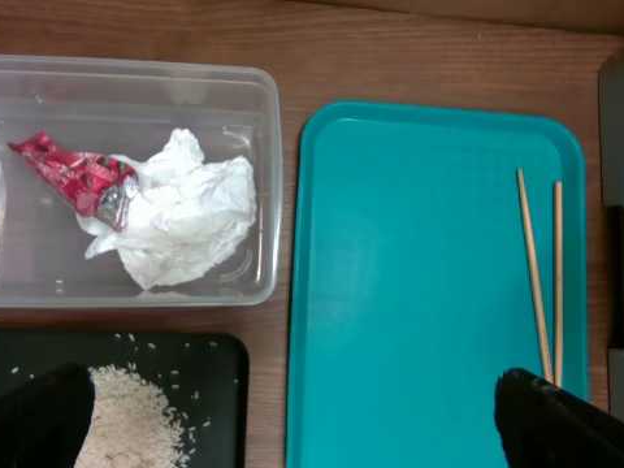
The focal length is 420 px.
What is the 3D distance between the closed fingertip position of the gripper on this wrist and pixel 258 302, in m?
0.307

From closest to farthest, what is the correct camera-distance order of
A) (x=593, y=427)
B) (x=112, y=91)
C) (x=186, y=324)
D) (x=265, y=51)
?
(x=593, y=427), (x=112, y=91), (x=186, y=324), (x=265, y=51)

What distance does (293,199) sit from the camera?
1.400 feet

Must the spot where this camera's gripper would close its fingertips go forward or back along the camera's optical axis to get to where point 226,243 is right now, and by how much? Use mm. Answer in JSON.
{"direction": "forward", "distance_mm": 288}

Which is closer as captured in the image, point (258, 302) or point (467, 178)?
point (258, 302)

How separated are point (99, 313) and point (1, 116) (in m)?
0.212

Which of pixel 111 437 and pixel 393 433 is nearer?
pixel 111 437

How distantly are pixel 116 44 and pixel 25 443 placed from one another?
0.447m

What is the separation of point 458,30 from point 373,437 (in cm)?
44.1

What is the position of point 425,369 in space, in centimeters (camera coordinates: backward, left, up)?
(-42.7, -11.4, -13.6)

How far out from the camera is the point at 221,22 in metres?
0.438

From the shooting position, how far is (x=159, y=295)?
377 millimetres

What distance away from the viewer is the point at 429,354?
42.9 cm

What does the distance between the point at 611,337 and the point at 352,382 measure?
0.285m

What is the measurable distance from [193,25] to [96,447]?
0.423 meters

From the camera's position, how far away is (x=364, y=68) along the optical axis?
454 millimetres

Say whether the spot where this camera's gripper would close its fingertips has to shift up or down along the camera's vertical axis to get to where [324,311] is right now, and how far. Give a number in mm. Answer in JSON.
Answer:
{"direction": "down", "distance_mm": 43}

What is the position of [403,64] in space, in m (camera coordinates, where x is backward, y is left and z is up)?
(-0.460, -0.099, 0.184)

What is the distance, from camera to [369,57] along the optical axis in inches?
17.94

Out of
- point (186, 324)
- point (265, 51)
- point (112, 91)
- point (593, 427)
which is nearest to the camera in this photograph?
point (593, 427)

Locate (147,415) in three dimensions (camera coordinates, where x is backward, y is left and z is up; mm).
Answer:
(-386, 153, -169)

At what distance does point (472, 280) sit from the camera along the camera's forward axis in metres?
0.443

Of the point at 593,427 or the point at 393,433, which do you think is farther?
the point at 393,433

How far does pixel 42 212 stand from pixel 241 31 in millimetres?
269

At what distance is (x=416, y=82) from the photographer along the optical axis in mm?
460

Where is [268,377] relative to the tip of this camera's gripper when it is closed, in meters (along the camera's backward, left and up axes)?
(-0.313, 0.038, -0.105)

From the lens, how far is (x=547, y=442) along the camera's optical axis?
0.261 ft
